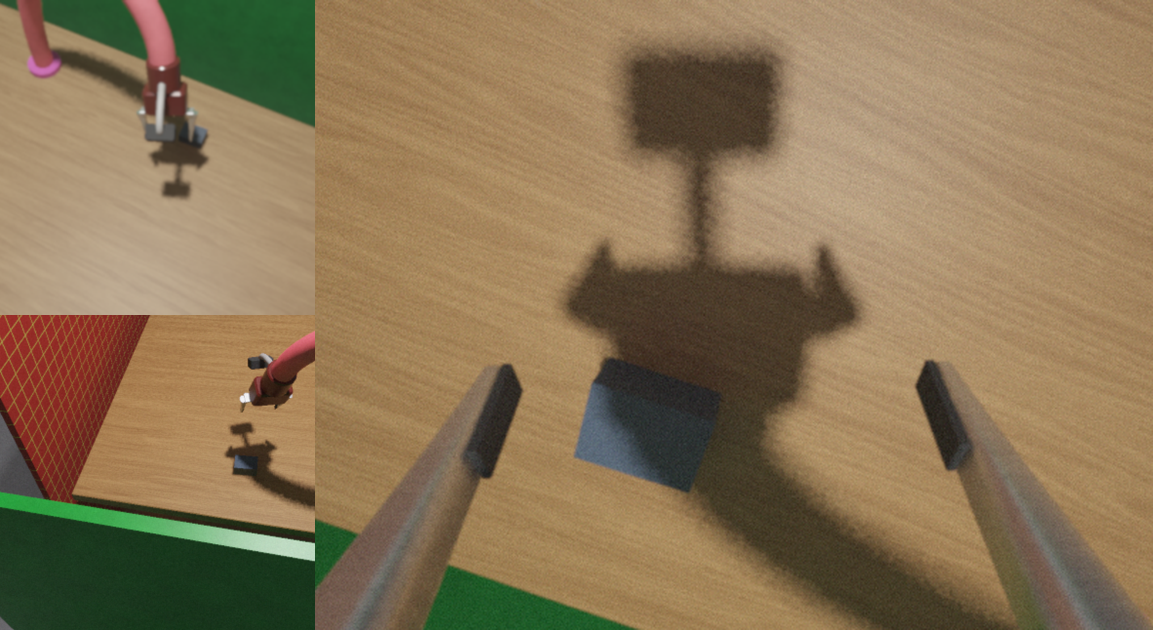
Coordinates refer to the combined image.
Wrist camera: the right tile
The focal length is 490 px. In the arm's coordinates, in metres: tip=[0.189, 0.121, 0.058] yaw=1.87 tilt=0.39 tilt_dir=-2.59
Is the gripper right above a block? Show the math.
Block: at (647, 424)
Spot straight below the gripper: (749, 248)
Offset right in the image ≈ -0.046 m
Offset up in the image ≈ -0.078 m
Image right, in the arm's axes = (cos(yaw), sin(yaw)) = (cos(1.87), sin(1.87)) = (-0.295, 0.956)
Image up, in the arm's axes = (-sin(yaw), cos(yaw)) = (-0.956, -0.295)
Move = offset right × image right + offset up × image up = -0.046 × (-0.295, 0.956) + (-0.078) × (-0.956, -0.295) = (0.088, -0.021) m
New position = tip + move = (0.189, 0.121) + (0.088, -0.021) = (0.277, 0.100) m
Length of the move = √(0.088² + (-0.021)²) = 0.090 m
Lined up (within 0.02 m)? 0.090 ≥ 0.02, so no
